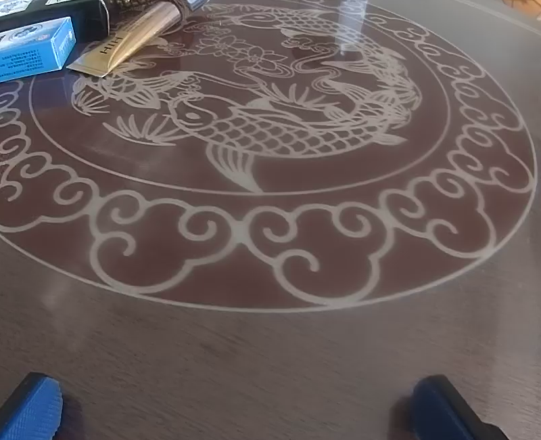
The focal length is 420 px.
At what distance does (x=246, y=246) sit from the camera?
0.147 metres

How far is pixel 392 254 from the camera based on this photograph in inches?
5.87

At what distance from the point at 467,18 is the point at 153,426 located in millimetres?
430

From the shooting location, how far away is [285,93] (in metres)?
0.216

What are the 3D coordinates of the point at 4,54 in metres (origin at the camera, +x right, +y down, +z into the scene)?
(-0.161, -0.108, 0.206)

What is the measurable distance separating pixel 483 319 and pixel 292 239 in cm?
7.6

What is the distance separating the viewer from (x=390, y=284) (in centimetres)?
14.0

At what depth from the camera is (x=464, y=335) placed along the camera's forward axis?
0.129 metres

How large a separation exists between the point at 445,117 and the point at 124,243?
181 mm

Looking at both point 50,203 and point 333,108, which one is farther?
point 333,108

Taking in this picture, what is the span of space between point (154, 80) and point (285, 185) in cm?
10.9

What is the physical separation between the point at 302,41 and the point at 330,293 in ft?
0.627

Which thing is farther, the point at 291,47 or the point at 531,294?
the point at 291,47

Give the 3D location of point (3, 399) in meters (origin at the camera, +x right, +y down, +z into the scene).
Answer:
(-0.083, 0.055, 0.101)

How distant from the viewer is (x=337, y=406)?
111 mm

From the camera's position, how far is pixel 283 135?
0.191 metres

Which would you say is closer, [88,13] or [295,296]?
[295,296]

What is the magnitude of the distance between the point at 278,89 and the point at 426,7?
245mm

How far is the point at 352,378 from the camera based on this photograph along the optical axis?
0.384 ft

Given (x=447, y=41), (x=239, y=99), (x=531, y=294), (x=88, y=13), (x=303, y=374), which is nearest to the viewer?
(x=303, y=374)

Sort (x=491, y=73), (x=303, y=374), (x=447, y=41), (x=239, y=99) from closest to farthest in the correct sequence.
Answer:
(x=303, y=374) < (x=239, y=99) < (x=491, y=73) < (x=447, y=41)

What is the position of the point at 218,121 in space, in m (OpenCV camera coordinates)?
(-0.024, -0.047, 0.195)

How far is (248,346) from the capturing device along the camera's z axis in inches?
4.80
